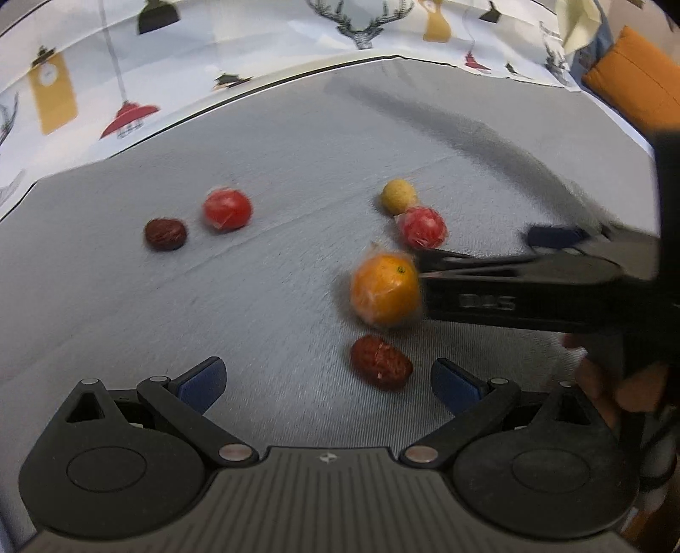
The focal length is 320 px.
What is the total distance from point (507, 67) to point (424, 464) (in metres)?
0.778

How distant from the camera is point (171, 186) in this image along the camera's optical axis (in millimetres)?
225

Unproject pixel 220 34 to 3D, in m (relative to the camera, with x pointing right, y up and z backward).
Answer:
(-0.146, 0.328, -0.300)

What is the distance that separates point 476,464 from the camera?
0.053 meters

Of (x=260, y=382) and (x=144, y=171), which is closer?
(x=260, y=382)

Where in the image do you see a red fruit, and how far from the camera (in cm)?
[422, 228], 19.0 cm

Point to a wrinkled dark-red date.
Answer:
(381,356)

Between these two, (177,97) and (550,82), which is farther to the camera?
(550,82)

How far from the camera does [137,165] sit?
0.792 feet

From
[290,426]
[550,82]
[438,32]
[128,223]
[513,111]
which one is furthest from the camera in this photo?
[550,82]

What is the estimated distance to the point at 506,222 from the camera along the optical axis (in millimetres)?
220

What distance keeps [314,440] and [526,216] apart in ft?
0.766

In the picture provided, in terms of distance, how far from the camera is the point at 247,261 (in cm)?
18.9

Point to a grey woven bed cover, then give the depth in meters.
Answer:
[276, 149], 0.252 meters

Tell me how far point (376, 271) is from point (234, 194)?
0.107m

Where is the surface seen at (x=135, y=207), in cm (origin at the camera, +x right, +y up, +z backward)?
(-15.6, 6.1, -21.2)

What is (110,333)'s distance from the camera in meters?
0.156

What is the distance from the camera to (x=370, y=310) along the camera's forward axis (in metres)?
0.155

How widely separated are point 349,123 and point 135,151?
0.712 feet

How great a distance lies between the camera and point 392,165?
24.7 centimetres
